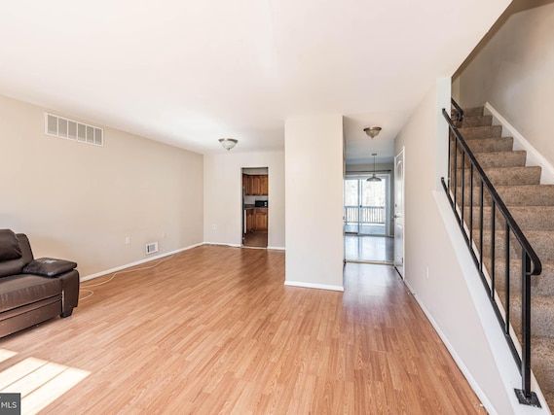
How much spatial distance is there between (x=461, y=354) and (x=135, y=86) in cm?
382

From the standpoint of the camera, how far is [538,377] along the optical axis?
1472mm

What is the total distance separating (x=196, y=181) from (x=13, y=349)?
4916 millimetres

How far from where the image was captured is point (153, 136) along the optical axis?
15.6 feet

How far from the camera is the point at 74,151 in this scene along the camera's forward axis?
11.7 feet

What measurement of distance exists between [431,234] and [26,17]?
3.78 metres

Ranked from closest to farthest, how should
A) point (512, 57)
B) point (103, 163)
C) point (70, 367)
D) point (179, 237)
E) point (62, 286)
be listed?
point (70, 367)
point (62, 286)
point (512, 57)
point (103, 163)
point (179, 237)

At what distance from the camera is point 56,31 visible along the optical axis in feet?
5.67

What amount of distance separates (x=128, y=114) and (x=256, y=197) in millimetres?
6120

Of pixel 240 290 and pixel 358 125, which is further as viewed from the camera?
pixel 358 125

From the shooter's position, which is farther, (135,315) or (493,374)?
(135,315)

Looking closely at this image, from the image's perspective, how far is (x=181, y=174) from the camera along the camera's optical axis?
19.5 ft

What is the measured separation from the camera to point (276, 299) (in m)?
3.24

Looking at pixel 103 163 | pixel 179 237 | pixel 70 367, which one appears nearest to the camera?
pixel 70 367

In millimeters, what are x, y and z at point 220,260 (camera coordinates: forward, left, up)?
(5171, 1196, -1121)

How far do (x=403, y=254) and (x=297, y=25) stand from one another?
361 centimetres

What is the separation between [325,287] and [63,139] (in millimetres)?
4335

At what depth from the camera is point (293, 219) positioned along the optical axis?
12.6ft

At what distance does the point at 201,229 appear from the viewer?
6801 millimetres

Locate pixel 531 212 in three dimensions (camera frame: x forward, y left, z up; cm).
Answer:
(223, -214, -4)

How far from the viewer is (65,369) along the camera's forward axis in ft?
5.84

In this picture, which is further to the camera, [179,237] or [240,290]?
[179,237]

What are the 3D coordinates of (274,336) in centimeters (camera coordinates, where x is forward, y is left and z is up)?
(235, 4, -122)
